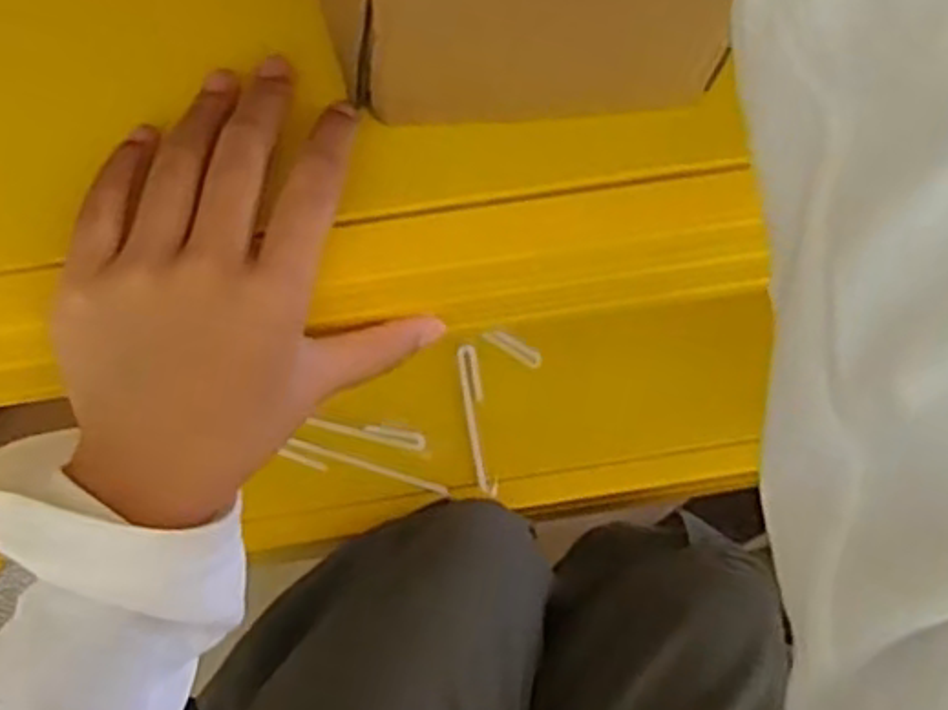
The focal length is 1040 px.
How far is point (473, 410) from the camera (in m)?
0.676
